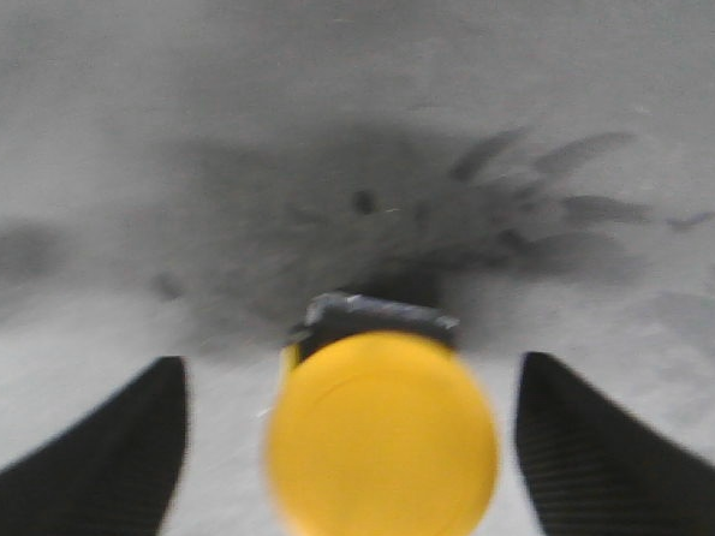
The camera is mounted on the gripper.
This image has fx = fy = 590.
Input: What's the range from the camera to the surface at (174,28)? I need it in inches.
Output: roughly 6.6 inches
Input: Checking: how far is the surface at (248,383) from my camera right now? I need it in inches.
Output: roughly 6.9 inches
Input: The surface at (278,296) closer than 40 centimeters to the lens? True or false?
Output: true
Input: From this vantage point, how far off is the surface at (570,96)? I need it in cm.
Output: roughly 16.9 centimeters
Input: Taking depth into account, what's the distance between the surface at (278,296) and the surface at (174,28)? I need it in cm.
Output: roughly 8.1 centimeters
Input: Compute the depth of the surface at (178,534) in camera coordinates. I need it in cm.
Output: roughly 17.9 centimeters
